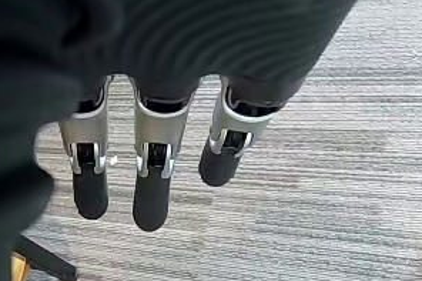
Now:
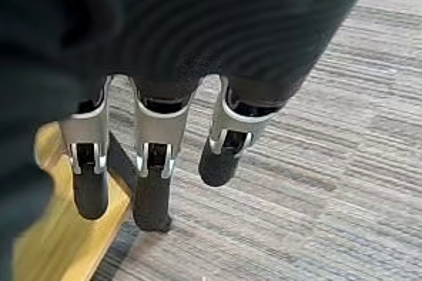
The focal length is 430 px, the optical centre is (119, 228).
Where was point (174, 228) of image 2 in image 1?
[81, 276]
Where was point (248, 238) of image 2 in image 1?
[150, 267]
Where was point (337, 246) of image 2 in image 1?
[227, 252]
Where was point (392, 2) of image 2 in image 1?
hidden
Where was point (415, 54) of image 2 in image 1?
hidden
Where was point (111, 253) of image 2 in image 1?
out of view
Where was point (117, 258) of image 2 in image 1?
out of view
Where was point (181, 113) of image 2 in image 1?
on the gripper
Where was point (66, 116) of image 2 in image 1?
on the gripper
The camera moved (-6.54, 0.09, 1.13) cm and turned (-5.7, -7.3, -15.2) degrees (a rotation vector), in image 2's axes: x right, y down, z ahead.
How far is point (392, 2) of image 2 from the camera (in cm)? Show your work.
Same point in image 1: hidden, so can't triangulate
Depth by eye ~ 64.2 cm
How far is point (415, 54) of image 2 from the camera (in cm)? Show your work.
Same point in image 1: hidden, so can't triangulate
Depth by eye ~ 60.4 cm
